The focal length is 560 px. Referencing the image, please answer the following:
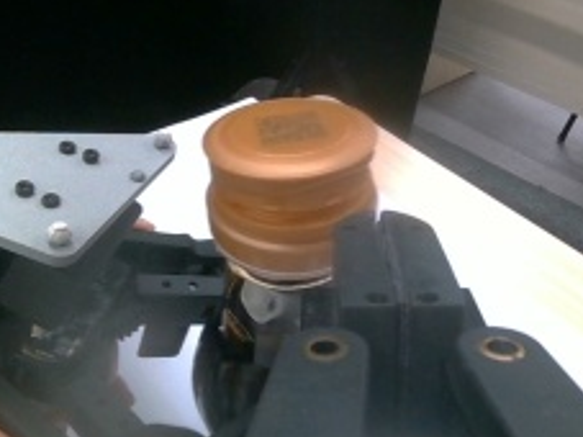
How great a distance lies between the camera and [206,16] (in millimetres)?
1056

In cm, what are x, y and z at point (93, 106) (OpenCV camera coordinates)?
(-34.9, -19.9, 101.7)

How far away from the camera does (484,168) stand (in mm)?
1748

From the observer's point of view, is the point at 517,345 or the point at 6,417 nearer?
the point at 517,345

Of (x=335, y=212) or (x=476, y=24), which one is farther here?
(x=476, y=24)

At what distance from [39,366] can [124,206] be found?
57mm

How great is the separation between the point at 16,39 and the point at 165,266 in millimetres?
804

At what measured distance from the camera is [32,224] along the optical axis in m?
0.140

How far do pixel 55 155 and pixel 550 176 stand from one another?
5.821ft

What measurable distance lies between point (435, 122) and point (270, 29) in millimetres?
985

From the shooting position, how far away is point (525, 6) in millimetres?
1456

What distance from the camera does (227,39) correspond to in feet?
3.646

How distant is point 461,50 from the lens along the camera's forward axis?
167.8cm

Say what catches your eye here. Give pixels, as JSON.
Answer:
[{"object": "cap", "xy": [291, 188]}]

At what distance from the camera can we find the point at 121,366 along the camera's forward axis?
368mm

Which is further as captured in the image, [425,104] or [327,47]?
[425,104]

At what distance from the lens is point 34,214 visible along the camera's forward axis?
143 millimetres

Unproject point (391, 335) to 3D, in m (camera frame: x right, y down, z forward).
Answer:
(0.015, 0.017, 0.081)
